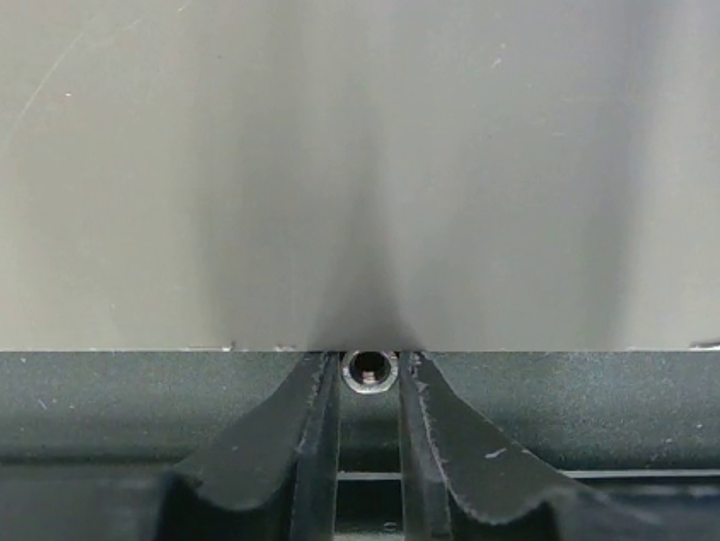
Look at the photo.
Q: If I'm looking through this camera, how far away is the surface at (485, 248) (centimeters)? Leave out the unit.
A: 12.7
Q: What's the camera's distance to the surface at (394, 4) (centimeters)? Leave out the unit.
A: 11.5
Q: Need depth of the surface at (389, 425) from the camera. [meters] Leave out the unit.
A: 0.154
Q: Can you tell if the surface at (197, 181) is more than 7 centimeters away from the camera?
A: Yes
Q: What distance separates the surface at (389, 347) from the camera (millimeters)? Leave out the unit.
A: 133
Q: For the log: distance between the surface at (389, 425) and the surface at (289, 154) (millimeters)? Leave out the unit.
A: 68
